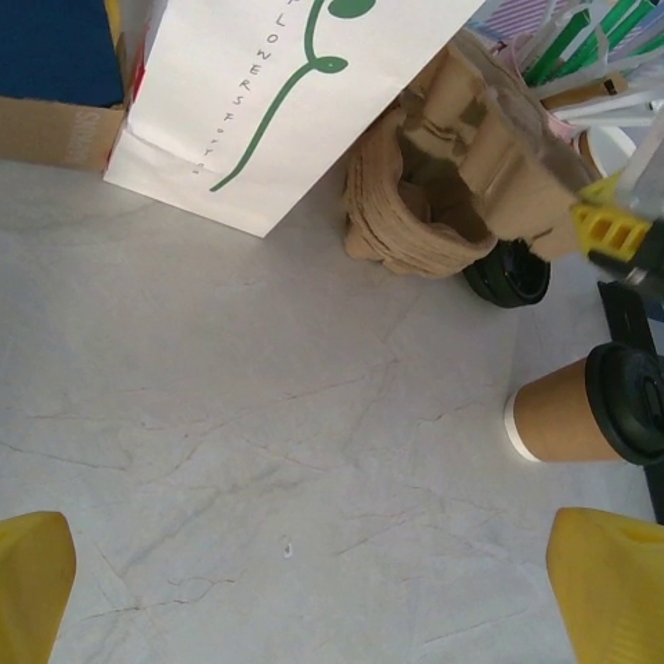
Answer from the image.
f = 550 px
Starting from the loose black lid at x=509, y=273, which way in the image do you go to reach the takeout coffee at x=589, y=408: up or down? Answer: down
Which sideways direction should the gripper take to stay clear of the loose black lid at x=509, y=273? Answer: left
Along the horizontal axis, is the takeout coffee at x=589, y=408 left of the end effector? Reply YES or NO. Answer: NO
